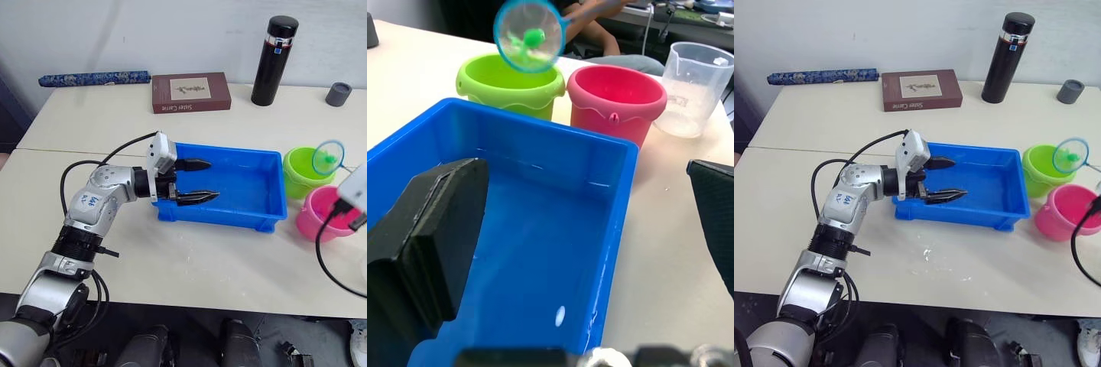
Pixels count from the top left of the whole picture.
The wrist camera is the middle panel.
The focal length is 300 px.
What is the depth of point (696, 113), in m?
0.43
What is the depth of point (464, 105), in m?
0.29
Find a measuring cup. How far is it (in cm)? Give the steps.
Position in the image: (694, 89)
Endpoints: (680, 137), (707, 45)
Apparent span = √((707 - 680)² + (137 - 45)²) = 96 px
True span ≈ 13.7 cm
Depth = focal length · true span / apparent span = 300 · 13.7 / 96 = 42.8 cm
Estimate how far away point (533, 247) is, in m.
0.25
